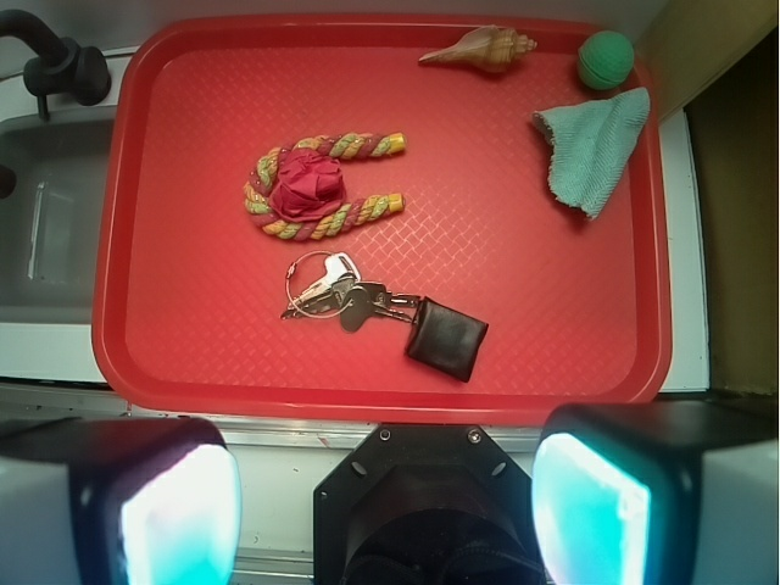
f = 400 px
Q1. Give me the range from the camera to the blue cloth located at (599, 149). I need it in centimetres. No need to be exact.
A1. Approx. 28 cm.

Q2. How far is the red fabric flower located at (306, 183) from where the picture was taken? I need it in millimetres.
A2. Approx. 278 mm.

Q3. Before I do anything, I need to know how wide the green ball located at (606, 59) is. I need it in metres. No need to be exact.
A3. Approx. 0.04 m.

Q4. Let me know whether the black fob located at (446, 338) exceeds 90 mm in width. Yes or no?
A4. No.

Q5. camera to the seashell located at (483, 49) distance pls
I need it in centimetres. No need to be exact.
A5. Approx. 29 cm.

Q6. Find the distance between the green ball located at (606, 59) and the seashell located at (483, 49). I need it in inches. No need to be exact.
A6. Approx. 3 in.

